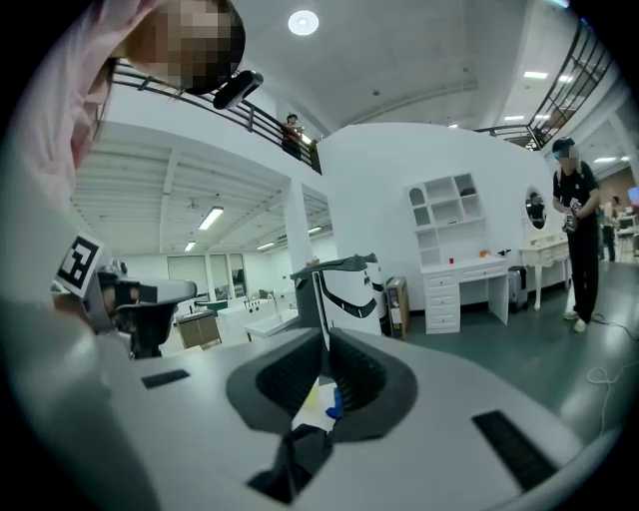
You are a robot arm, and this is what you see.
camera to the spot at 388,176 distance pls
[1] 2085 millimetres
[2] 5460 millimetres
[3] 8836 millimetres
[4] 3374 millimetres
[1] 2085 millimetres
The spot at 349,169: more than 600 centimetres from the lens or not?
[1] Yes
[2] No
[2] No
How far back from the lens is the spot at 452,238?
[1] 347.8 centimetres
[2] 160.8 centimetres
[2] 160.8 centimetres
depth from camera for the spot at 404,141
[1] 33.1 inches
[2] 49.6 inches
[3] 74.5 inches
[3] 74.5 inches
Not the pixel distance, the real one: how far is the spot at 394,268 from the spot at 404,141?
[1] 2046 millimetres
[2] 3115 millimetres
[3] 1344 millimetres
[1] 2046 millimetres
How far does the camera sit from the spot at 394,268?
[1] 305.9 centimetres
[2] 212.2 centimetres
[2] 212.2 centimetres
